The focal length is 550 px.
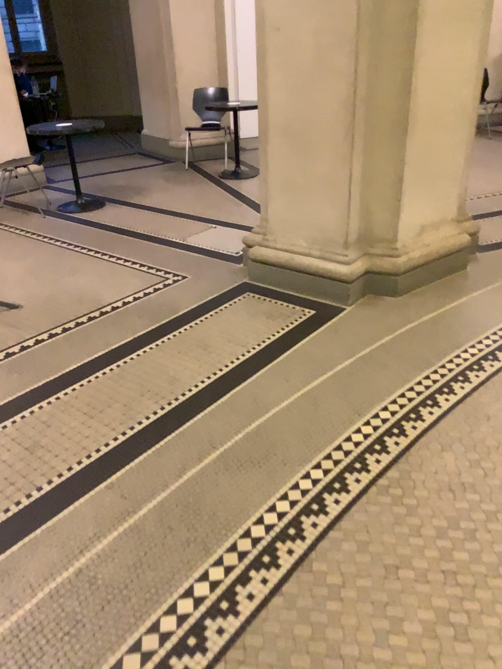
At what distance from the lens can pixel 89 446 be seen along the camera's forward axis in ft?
6.69

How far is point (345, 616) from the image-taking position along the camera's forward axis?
55.4 inches

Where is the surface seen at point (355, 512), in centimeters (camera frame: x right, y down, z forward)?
(33, 58, 172)

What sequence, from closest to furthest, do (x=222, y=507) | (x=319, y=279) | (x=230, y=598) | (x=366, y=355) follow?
(x=230, y=598) < (x=222, y=507) < (x=366, y=355) < (x=319, y=279)

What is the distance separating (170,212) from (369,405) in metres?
3.11

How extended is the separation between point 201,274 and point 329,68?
1429 millimetres

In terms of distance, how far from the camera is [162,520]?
1.72 metres

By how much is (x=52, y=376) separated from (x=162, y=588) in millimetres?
1295

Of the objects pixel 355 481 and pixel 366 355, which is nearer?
pixel 355 481

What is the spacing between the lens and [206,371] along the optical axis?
2488 mm

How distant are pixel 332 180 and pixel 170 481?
1.78 m

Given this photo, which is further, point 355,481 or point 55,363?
point 55,363

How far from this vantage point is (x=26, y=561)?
1.59 metres

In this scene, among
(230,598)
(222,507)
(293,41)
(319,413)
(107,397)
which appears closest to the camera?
(230,598)

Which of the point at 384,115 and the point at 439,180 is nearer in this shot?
the point at 384,115

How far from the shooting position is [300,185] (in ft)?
9.92

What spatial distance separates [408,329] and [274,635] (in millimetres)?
1724

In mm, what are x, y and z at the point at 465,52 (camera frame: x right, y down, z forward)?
(1137, -1451, 2918)

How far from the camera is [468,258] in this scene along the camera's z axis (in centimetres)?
352

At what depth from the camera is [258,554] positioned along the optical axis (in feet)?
5.21

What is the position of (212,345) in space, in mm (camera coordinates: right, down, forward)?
(-186, 87, 2703)

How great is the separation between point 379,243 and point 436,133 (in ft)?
2.13

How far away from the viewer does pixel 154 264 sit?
3709 millimetres
